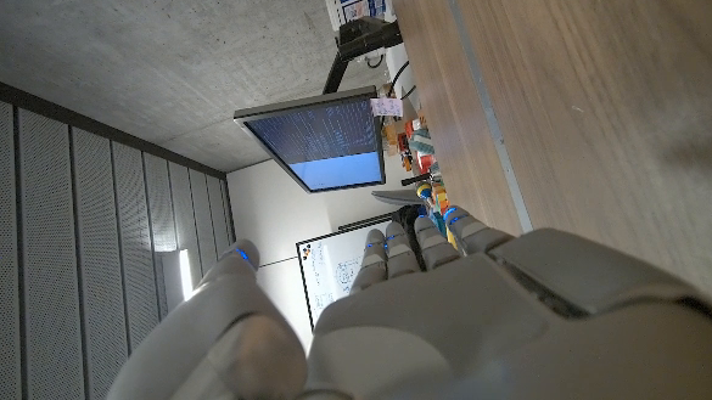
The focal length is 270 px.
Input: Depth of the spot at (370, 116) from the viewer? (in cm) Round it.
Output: 71
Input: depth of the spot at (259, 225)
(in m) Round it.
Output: 2.47
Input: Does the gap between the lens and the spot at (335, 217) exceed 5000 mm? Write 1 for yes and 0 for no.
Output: 0
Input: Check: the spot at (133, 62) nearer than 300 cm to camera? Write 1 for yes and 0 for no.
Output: 1
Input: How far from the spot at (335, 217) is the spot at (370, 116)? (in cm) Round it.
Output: 176
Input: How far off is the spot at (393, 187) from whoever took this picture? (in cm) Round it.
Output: 240
